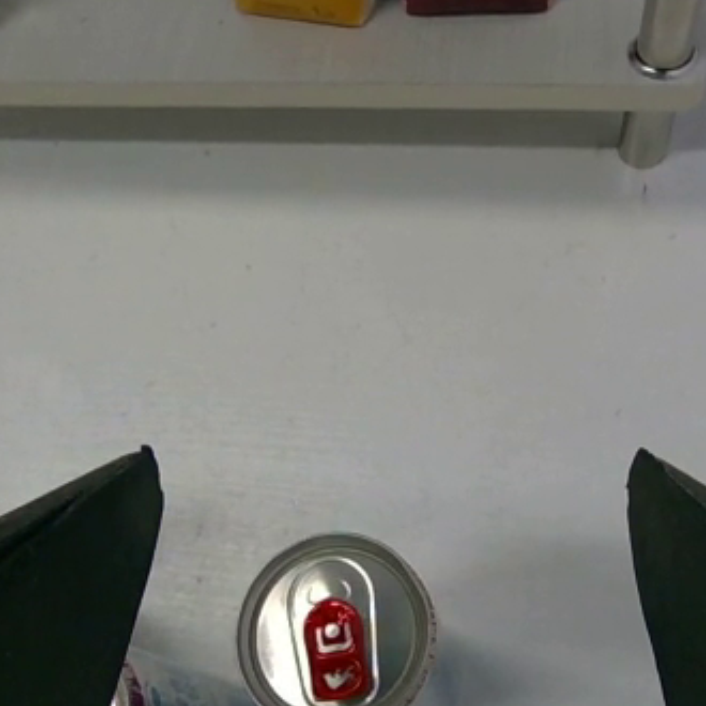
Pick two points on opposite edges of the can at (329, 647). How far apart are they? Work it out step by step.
Actual size ≈ 5.2 cm
Endpoints: (240, 664), (435, 629)
Size in the image = √((435 - 240)² + (664 - 629)²) = 198 px
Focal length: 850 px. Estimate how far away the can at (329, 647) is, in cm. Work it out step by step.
Depth = focal length · actual size / size in the image = 850 · 5.2 / 198 = 22.3 cm
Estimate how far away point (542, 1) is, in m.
0.393
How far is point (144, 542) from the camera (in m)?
0.143
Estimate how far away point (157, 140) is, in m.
0.470
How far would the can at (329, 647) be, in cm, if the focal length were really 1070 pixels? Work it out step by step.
Depth = focal length · actual size / size in the image = 1070 · 5.2 / 198 = 28.1 cm
